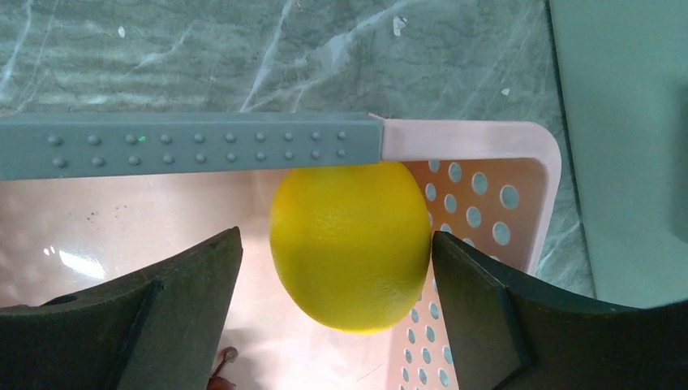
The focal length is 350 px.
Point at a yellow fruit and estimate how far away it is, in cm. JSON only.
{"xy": [350, 223], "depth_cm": 11.9}
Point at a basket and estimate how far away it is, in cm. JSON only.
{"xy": [89, 227], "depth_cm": 14.7}
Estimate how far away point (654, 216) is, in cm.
18.4
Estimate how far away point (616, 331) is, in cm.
4.7
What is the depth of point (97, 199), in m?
0.145
